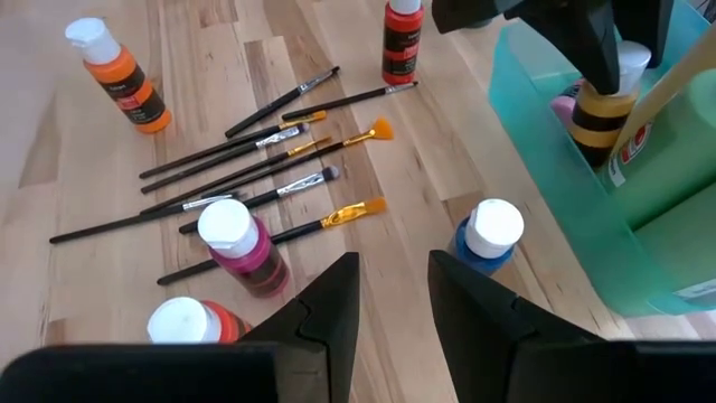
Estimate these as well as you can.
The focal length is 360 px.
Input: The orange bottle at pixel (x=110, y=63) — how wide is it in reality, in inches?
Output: 1.3 inches
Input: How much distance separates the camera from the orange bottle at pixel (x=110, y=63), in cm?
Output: 27.4 centimeters
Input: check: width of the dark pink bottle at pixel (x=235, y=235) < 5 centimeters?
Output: yes
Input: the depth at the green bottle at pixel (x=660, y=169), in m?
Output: 0.202 meters
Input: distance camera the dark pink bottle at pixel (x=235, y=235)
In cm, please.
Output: 18.5 centimeters
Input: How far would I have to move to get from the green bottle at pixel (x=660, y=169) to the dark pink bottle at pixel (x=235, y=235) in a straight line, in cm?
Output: 23.6 centimeters
